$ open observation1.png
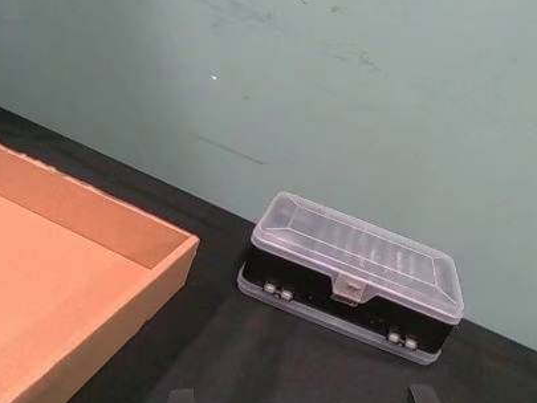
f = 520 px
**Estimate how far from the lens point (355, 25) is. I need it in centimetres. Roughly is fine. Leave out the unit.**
65

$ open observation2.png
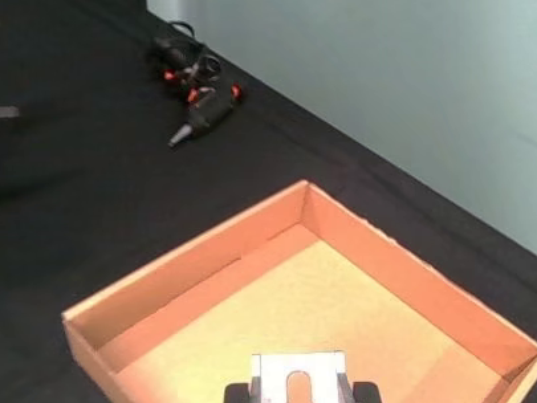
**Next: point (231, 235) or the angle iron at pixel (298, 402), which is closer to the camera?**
angle iron at pixel (298, 402)

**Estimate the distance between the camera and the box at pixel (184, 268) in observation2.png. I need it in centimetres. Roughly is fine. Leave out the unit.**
33

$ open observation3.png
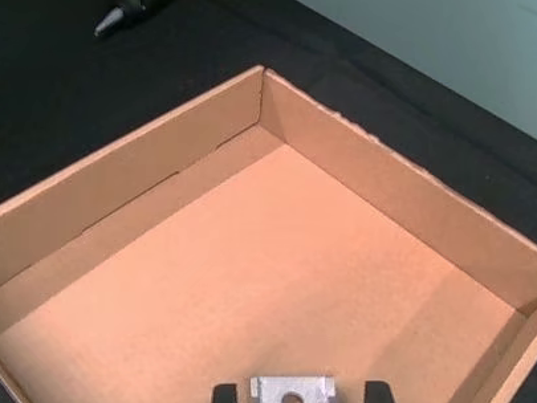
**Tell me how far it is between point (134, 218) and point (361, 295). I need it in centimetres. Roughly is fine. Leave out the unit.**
12

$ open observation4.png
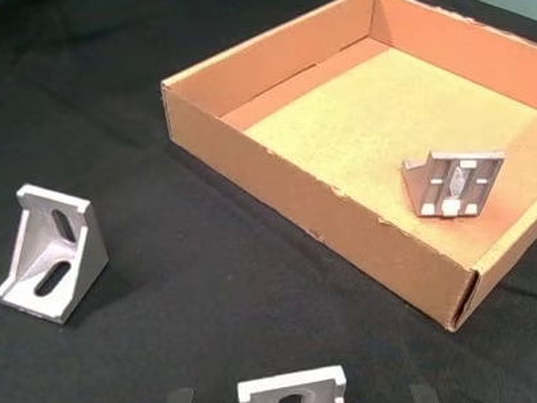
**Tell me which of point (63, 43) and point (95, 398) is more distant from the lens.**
point (63, 43)

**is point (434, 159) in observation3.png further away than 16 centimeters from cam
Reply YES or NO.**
YES

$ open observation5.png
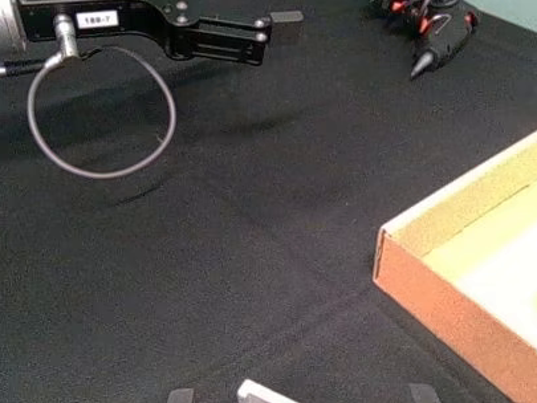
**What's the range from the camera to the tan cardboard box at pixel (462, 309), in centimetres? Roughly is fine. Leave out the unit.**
23

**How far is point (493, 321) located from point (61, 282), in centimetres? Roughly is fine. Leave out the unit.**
21

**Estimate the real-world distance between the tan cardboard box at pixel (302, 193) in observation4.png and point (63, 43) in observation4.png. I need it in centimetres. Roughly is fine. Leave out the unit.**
27

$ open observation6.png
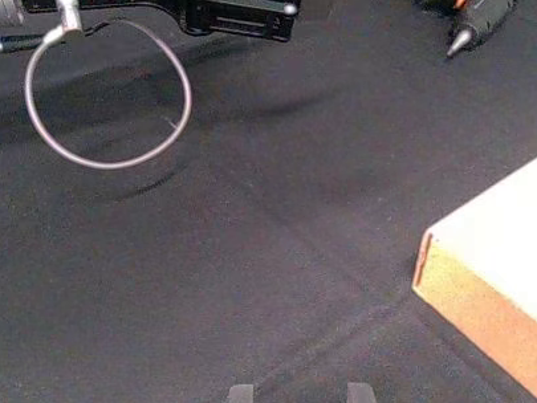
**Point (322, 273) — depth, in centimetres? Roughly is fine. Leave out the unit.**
25

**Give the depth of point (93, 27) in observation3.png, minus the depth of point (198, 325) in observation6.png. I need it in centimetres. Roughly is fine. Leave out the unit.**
15

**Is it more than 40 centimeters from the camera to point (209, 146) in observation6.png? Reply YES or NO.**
NO

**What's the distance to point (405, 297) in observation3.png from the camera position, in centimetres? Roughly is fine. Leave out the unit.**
26

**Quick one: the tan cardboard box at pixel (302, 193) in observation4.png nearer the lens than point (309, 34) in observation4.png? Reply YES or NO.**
YES

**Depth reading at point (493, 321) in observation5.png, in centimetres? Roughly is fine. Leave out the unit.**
21

